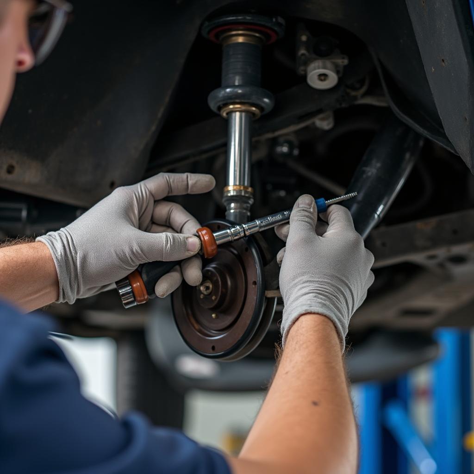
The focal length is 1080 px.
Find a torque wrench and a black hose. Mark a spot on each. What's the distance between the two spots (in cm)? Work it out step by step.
Torque wrench: at (208, 249), depth ≈ 123.9 cm
Black hose: at (382, 173), depth ≈ 133.4 cm
Gap in the image plane ≈ 23.2 cm
Depth gap = 133.4 - 123.9 = 9.5 cm
Distance = √(gap in the image plane² + depth gap²) = √(23.2² + 9.5²) = 25.1 cm
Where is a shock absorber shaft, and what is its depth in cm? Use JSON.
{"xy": [240, 97], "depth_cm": 127.2}
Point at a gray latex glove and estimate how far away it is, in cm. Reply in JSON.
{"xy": [130, 237], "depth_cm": 127.1}
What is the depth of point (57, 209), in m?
1.531
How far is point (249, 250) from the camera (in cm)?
125.3
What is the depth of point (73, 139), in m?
1.400
